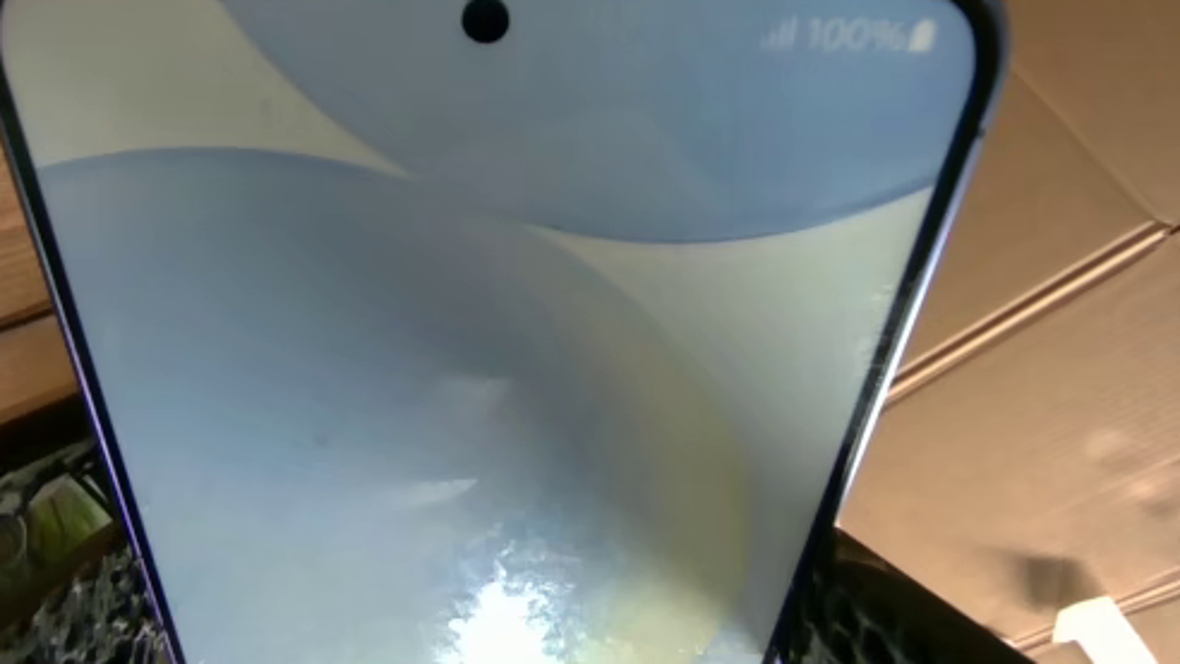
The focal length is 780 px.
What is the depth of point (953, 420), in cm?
82.4
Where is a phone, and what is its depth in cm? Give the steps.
Location: (490, 188)
Edges: (59, 310), (907, 328)
Size in the image = sqrt((907 - 59)**2 + (328 - 310)**2) = 848 px
Real size ~ 7.7 cm
Depth = focal length * real size / size in the image = 780 * 7.7 / 848 = 7.1 cm
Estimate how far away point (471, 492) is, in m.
0.081
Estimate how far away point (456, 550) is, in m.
0.085
